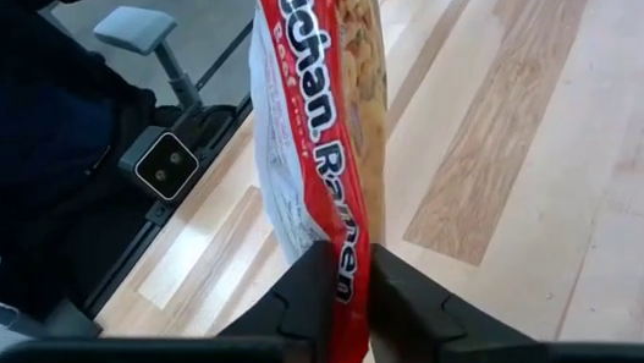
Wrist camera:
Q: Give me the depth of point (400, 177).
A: 0.268 m
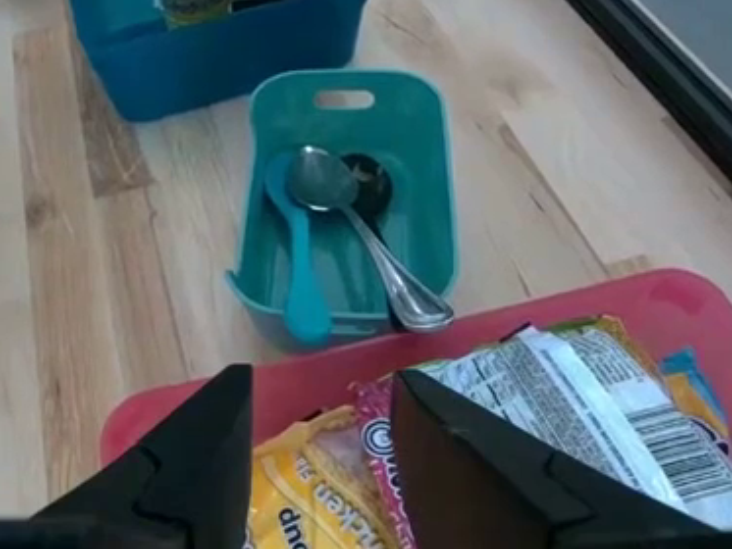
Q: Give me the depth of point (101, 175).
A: 0.390 m
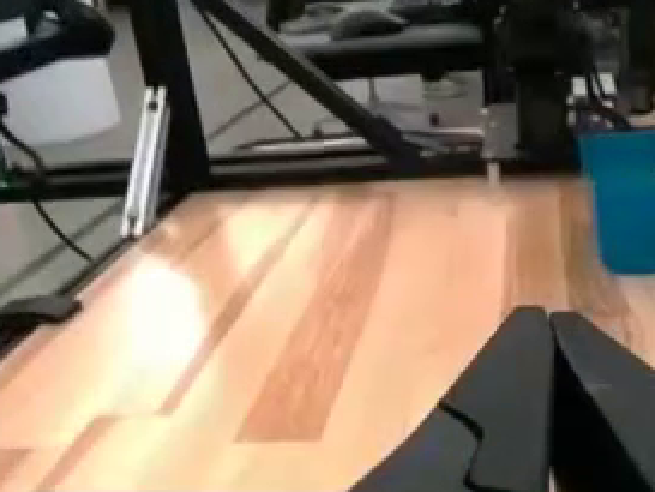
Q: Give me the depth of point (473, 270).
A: 0.550 m
